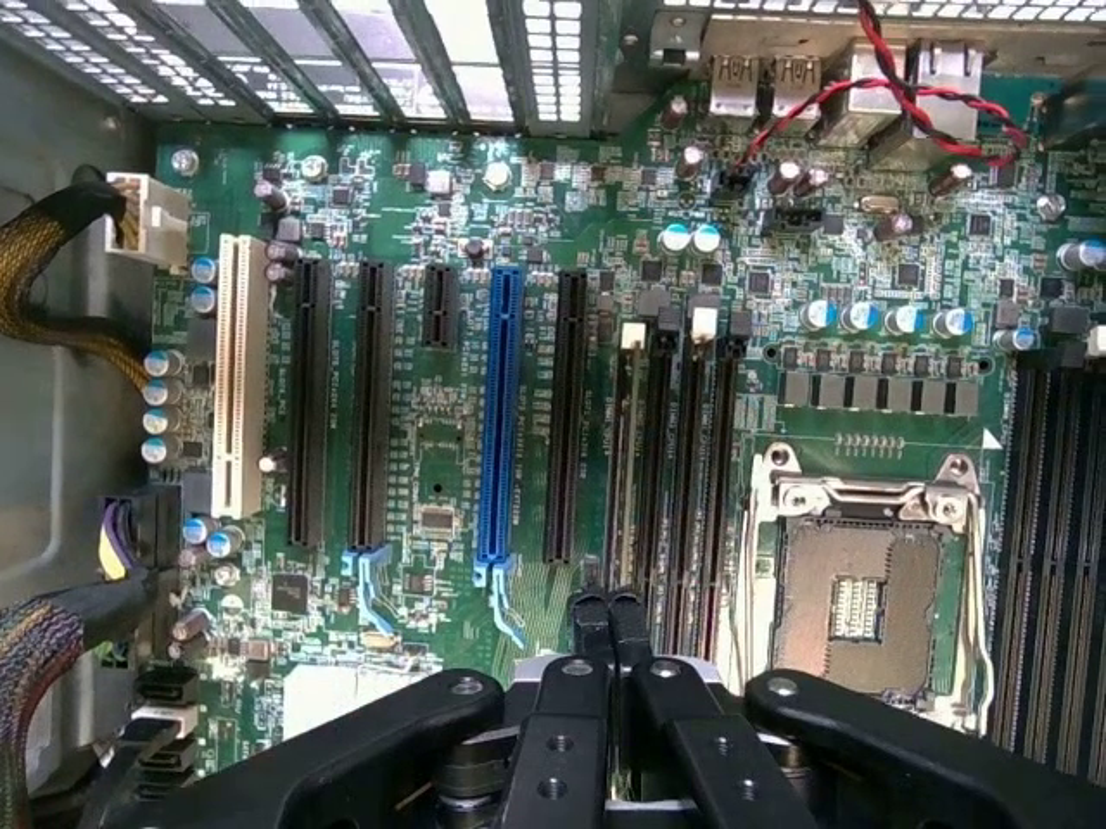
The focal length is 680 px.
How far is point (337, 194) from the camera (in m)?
0.21
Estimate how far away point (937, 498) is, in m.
0.21
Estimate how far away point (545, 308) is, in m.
0.21
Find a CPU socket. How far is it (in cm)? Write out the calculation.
Location: (864, 588)
Edge pixels: (741, 548), (982, 595)
Size in the image = sqrt((982 - 741)**2 + (595 - 548)**2) = 246 px
Actual size ~ 7.9 cm
Depth = focal length * actual size / size in the image = 680 * 7.9 / 246 = 21.8 cm
